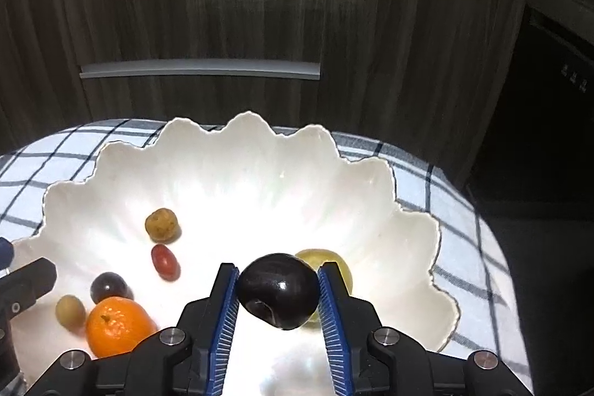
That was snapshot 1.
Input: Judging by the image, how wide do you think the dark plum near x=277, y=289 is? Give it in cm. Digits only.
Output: 2.8
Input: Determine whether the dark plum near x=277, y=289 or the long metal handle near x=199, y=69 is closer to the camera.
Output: dark plum
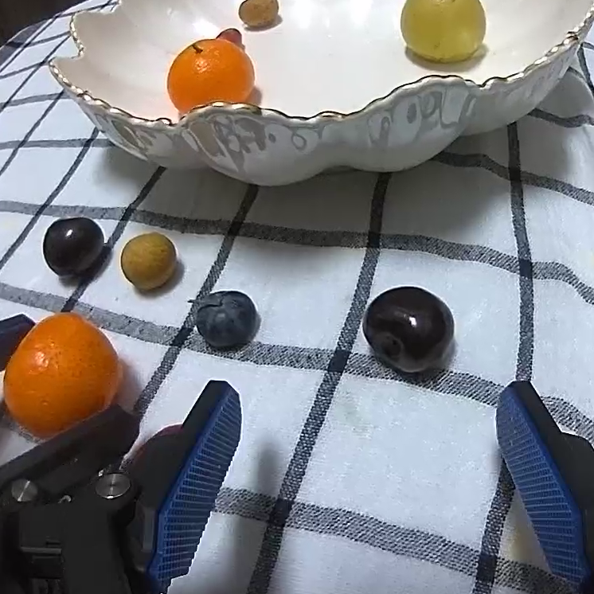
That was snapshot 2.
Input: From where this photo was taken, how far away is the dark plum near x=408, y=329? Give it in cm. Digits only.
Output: 14.6
